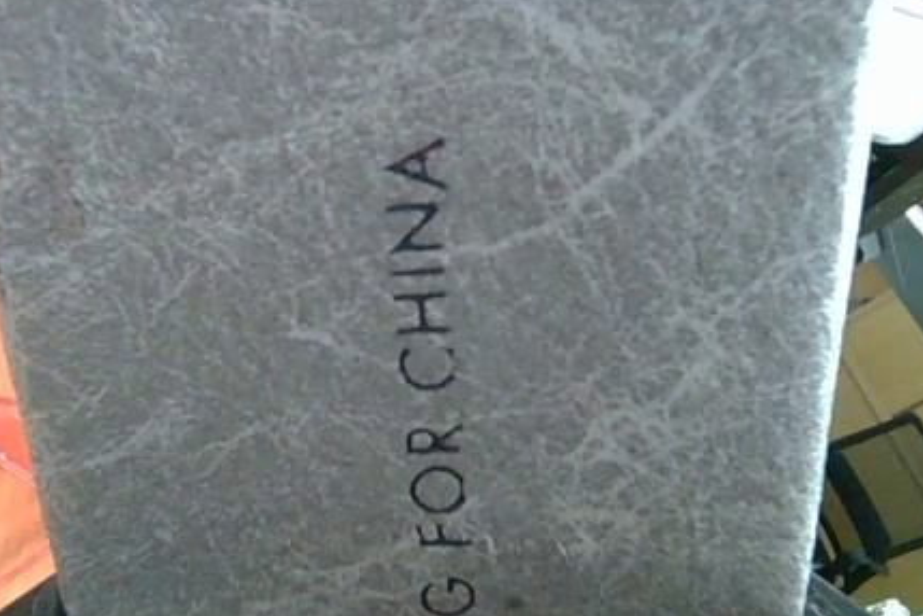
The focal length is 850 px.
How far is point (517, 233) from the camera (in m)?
0.063
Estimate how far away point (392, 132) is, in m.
0.060
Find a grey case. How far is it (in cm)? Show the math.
Pixel: (416, 158)
Endpoints: (1, 297), (842, 297)
Size in pixels = 842 - 1 = 841 px
Physical size ≈ 6.5 cm
Depth = focal length · physical size / size in pixels = 850 · 6.5 / 841 = 6.6 cm
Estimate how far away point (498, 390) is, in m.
0.067
